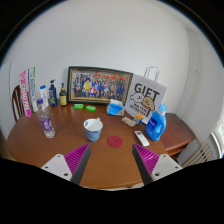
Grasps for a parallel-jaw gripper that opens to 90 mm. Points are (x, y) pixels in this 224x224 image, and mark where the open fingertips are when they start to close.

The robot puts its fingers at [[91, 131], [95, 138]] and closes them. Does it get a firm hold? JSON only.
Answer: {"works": true}

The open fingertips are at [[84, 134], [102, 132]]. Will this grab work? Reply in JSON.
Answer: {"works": true}

